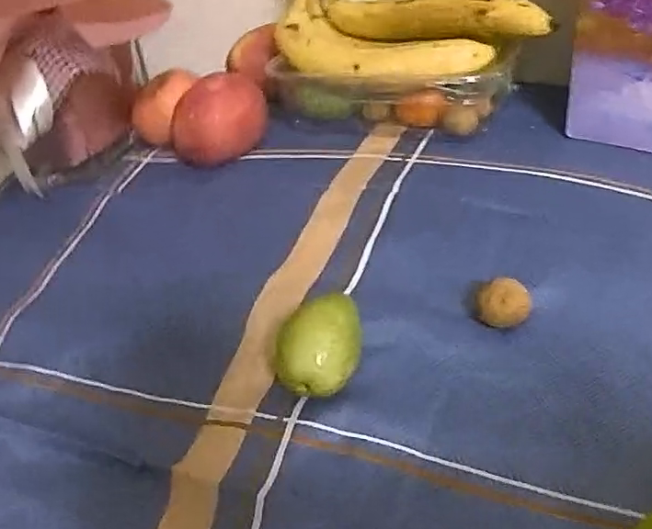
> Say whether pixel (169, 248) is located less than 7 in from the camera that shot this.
No
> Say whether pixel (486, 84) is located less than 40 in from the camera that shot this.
Yes
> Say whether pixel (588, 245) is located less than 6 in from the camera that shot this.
No
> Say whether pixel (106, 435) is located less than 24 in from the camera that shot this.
Yes
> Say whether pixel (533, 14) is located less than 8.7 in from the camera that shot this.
No
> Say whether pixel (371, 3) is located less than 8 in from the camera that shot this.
No
